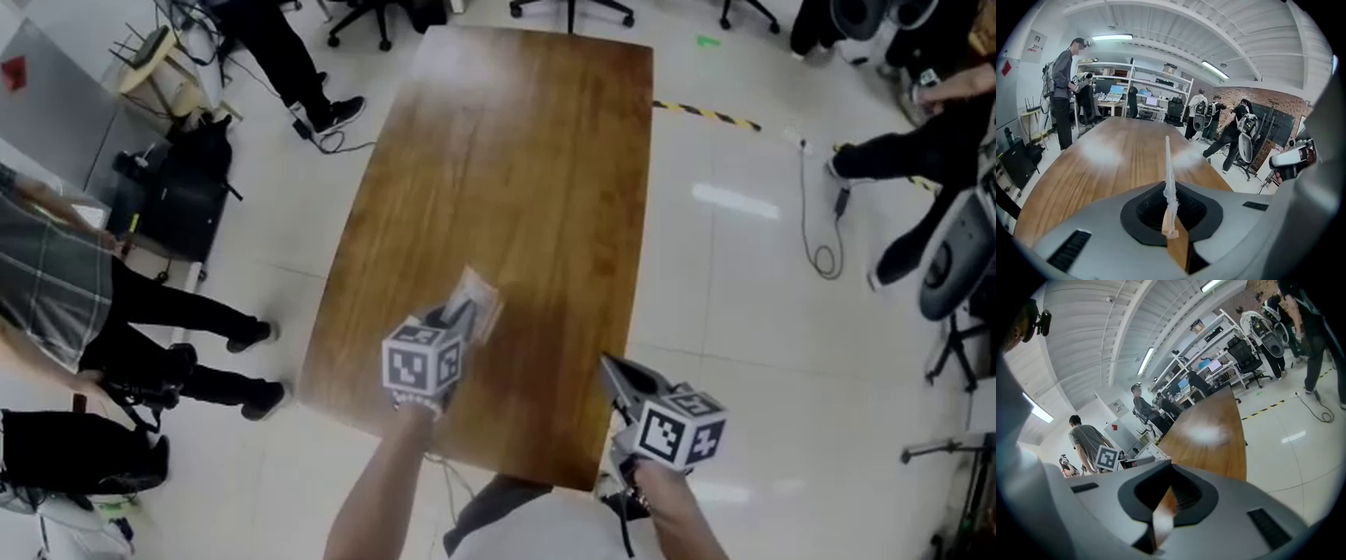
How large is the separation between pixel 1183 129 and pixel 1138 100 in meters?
2.226

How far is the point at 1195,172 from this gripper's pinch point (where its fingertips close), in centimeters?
20.9

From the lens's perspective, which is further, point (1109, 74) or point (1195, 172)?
point (1109, 74)

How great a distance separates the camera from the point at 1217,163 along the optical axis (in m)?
1.876

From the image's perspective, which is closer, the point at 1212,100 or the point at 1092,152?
the point at 1092,152

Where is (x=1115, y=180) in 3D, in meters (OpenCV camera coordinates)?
(-0.139, 0.109, 0.182)

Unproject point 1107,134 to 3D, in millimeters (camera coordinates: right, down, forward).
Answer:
(-314, -22, 368)

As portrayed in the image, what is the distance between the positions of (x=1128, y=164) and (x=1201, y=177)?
250 mm

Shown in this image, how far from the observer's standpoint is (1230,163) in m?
1.514

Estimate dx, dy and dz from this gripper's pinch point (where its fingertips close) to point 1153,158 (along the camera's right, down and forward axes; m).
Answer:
(-0.069, 0.021, 0.195)

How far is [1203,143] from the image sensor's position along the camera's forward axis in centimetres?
283.8

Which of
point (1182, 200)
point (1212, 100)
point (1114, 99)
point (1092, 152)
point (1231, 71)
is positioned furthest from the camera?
point (1212, 100)

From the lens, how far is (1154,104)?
2.352 m

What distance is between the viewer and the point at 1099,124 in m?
0.438

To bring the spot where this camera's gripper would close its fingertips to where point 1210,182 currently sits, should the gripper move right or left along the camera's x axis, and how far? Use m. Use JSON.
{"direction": "right", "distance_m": 0.136}

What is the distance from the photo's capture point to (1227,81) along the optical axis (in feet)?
9.686

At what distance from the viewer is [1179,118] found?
265.2 centimetres

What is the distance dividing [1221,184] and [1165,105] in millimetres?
4192

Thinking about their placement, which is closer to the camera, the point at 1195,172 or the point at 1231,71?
the point at 1195,172

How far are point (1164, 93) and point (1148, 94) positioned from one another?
1672 millimetres

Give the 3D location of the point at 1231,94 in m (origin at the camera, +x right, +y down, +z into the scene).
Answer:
(2.675, -1.911, 2.829)

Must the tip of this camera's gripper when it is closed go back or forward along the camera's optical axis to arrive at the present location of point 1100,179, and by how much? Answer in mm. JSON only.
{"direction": "forward", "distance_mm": 55}

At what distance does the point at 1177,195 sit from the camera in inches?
3.16

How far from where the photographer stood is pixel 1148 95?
244.6 centimetres

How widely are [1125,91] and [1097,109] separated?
1.265 m

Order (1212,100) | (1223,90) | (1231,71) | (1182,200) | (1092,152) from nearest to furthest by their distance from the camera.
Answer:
(1182,200)
(1092,152)
(1231,71)
(1223,90)
(1212,100)

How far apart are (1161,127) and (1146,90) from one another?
2400mm
